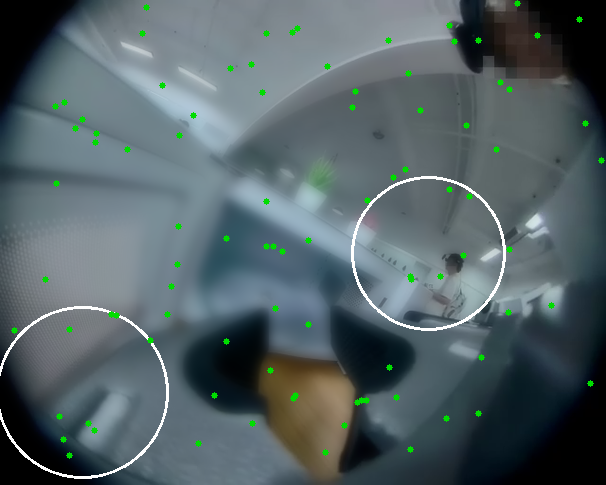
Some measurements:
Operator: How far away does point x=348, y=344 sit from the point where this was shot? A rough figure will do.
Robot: About 0.07 m
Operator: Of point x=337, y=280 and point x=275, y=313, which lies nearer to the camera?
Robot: Point x=275, y=313
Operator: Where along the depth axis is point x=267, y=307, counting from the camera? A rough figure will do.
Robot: About 0.29 m
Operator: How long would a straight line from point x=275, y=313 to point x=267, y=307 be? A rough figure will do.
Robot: About 0.02 m
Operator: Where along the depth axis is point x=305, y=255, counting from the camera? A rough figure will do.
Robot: About 0.44 m
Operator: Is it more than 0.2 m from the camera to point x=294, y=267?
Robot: Yes
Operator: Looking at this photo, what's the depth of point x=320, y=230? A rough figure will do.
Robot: About 0.17 m
